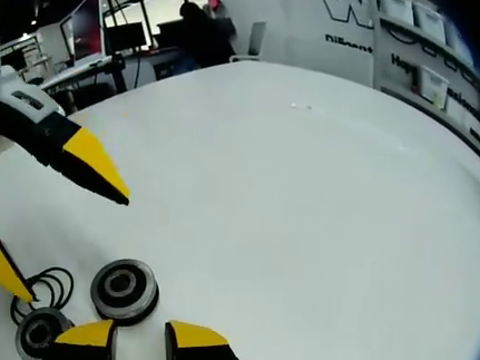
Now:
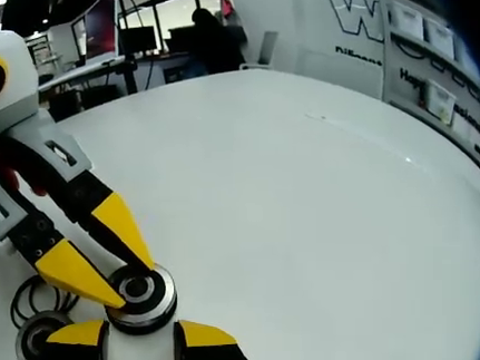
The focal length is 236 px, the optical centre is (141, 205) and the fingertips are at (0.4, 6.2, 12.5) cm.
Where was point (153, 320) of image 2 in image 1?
[134, 312]
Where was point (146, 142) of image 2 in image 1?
[135, 141]
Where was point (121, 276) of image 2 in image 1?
[107, 273]
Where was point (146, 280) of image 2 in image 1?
[129, 276]
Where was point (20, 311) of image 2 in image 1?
[19, 309]
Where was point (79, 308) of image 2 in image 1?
[71, 303]
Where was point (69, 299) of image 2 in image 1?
[63, 296]
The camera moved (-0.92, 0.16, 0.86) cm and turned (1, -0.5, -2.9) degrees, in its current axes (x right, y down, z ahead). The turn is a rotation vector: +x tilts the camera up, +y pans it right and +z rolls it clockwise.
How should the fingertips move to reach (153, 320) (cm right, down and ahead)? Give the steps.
Same point in image 1: (134, 312)
Lens distortion: too large to triangulate
Estimated depth ≈ 11.6 cm
Right of the camera ≈ 0.6 cm
Down from the camera ≈ 6.2 cm
Offset = (right, down, depth) - fingertips = (0.6, 6.2, 11.6) - (0.4, 6.2, 12.5) = (0.2, 0.0, -0.9) cm
Between the fingers? yes
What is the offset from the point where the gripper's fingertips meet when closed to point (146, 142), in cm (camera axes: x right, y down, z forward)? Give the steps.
Same point in image 1: (135, 141)
Lens distortion: small
With the camera's turn undone = (135, 141) rotated by (-1, 0.5, 2.9) degrees = (140, 145)
Shift in x = 140 - 146 = -6 px, too small to triangulate
Estimated depth ≈ 33.2 cm
Right of the camera ≈ 0.7 cm
Down from the camera ≈ -9.1 cm
Offset = (right, down, depth) - fingertips = (0.7, -9.1, 33.2) - (0.4, 6.2, 12.5) = (0.3, -15.3, 20.7) cm
Between the fingers? no
